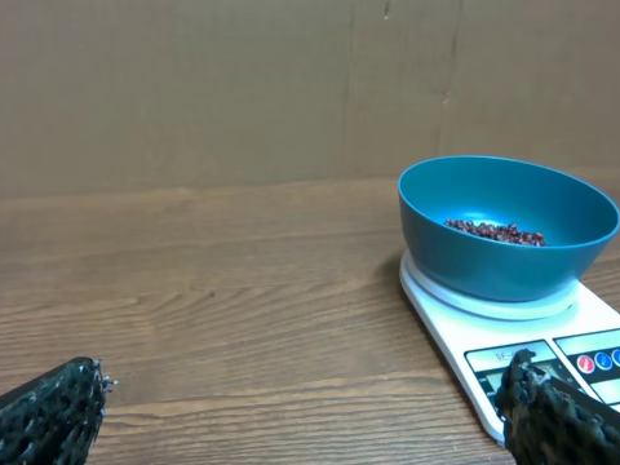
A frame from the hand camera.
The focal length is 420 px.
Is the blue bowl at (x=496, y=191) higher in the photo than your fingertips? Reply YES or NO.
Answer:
YES.
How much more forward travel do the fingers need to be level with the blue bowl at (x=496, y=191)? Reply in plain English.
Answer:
The approach-axis offset between the TCP and the blue bowl at (x=496, y=191) is 13 in.
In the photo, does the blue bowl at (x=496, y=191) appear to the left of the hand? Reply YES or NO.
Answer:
NO.
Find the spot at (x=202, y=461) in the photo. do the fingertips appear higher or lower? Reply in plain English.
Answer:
In the photo, the fingertips appear higher than the spot at (x=202, y=461).
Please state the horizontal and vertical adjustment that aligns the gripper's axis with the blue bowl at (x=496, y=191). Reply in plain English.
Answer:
To line the gripper up with the blue bowl at (x=496, y=191) in its own frame, it should move 7 in to the right and 3 in down.
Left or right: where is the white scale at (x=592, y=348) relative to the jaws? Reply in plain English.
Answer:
Measured against the claw, the white scale at (x=592, y=348) lies right.
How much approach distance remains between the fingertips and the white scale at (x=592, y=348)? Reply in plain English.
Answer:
Along the gripper's pointing direction, the white scale at (x=592, y=348) lies ahead of the fingertips by 6 in.
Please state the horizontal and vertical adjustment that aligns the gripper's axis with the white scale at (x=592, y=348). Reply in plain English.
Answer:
The sideways and vertical offset from the gripper's axis to the white scale at (x=592, y=348) is 8 in to the right and 5 in down.
